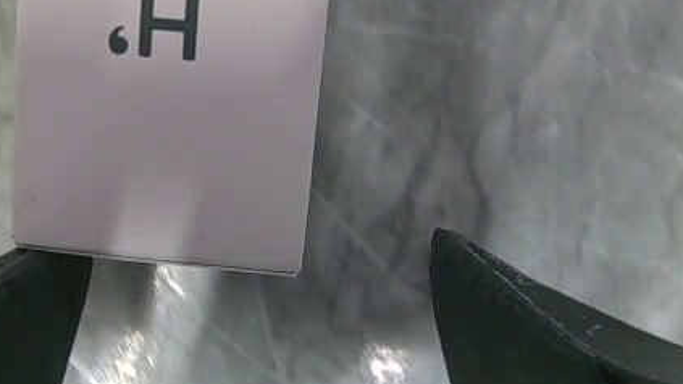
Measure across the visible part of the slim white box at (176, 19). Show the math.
True size ≈ 5.4 cm
Edges: (19, 14), (325, 25)
Size in pixels = √((325 − 19)² + (25 − 14)²) = 306 px
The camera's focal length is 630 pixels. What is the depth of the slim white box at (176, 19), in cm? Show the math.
Distance from the camera = focal length × true size / size in pixels = 630 × 5.4 / 306 = 11.1 cm
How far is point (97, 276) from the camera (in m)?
0.157
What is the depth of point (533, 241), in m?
0.152
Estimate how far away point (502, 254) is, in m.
0.153
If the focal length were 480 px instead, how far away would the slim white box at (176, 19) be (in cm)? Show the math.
Distance from the camera = focal length × true size / size in pixels = 480 × 5.4 / 306 = 8.5 cm
